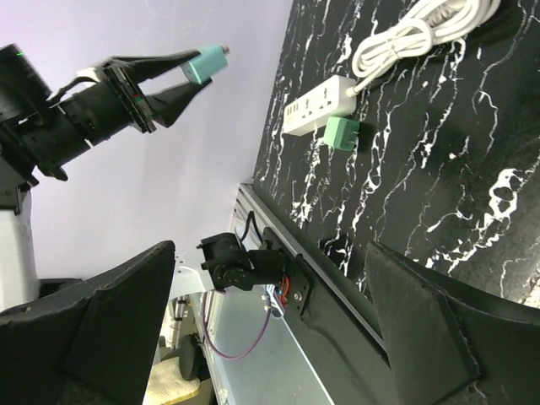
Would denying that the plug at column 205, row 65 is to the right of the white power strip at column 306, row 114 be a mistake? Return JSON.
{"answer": "no"}
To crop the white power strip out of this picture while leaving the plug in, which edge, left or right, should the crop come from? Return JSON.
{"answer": "right"}
